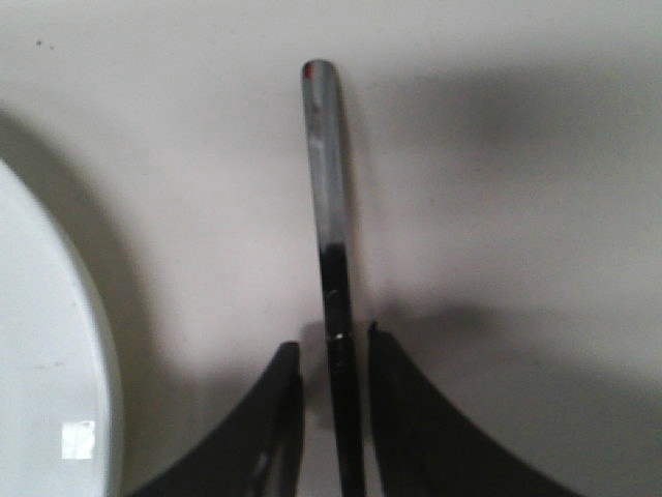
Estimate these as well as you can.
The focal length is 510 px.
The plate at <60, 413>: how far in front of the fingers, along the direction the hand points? 9 millimeters.
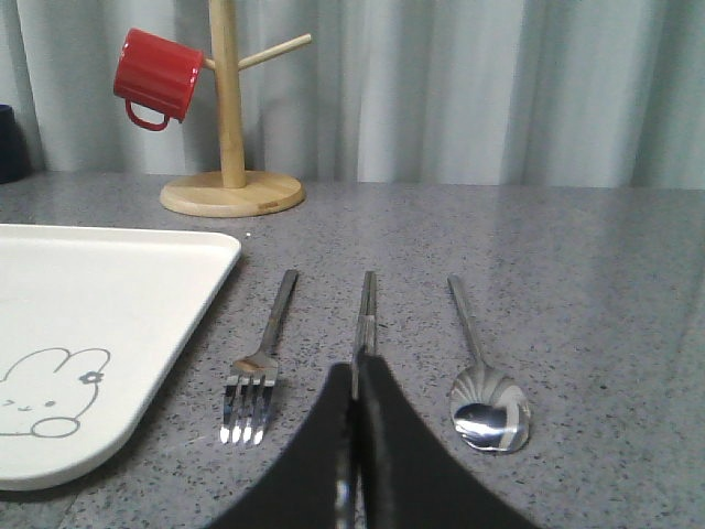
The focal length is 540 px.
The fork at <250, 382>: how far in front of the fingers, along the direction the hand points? 124 millimeters.
